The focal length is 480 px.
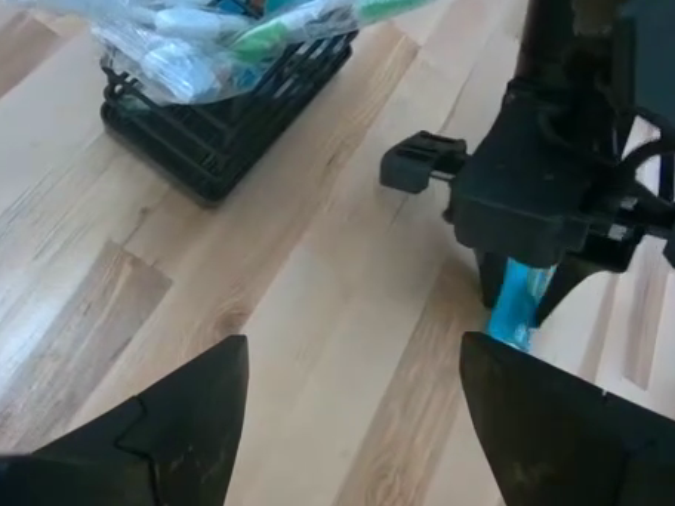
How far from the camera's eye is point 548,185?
20.2cm

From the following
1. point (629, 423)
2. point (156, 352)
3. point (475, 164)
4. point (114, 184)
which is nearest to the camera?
point (629, 423)

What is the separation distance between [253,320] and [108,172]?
0.371ft

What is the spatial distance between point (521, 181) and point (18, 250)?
9.32 inches

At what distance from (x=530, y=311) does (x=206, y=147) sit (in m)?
0.225

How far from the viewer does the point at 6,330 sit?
214 millimetres

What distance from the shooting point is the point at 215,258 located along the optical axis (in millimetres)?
262

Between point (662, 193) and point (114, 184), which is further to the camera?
point (662, 193)

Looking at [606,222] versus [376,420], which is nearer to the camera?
[606,222]

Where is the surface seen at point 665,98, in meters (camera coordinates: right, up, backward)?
(0.099, 0.047, -0.149)

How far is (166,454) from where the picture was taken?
0.190ft

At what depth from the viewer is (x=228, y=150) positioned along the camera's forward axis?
0.843 ft

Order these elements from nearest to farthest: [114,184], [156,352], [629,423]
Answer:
[629,423]
[156,352]
[114,184]

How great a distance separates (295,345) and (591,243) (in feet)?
0.540

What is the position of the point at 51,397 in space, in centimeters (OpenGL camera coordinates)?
(-13.2, -6.6, -21.2)

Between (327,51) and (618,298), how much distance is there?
0.910 ft

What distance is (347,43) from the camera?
312mm

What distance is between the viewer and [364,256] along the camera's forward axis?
298 millimetres

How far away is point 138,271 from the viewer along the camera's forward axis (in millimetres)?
245

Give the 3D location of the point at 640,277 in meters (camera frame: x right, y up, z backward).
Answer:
(0.236, -0.019, -0.382)

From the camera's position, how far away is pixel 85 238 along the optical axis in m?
0.240

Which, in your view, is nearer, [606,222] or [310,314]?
[606,222]

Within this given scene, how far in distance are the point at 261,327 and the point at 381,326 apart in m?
0.073
